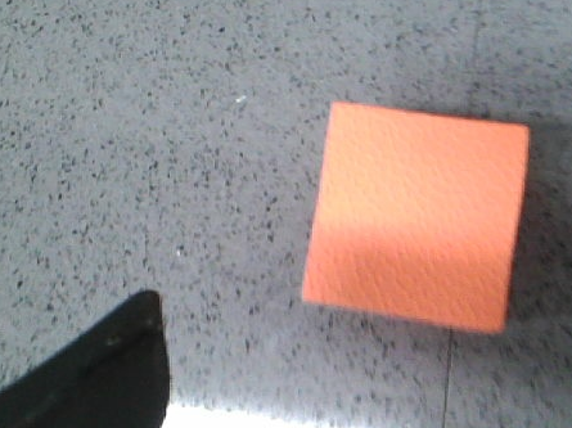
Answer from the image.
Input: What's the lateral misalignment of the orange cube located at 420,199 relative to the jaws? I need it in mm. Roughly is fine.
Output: 14 millimeters to the right
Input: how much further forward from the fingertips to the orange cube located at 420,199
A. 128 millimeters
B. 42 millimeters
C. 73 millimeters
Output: C. 73 millimeters
